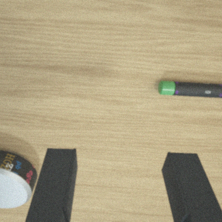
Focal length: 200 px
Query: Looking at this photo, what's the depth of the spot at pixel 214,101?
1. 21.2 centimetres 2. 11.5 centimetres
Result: 1
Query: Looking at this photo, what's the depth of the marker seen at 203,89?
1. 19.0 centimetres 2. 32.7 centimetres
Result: 1
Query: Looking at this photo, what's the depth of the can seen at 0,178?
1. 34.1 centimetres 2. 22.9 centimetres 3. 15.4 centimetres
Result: 2
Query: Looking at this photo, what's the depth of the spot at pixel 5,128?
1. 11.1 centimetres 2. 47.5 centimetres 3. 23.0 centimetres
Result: 3
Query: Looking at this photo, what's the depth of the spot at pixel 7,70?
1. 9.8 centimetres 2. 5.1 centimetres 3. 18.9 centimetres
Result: 3
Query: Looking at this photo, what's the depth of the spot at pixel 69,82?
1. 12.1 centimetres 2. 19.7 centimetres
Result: 2
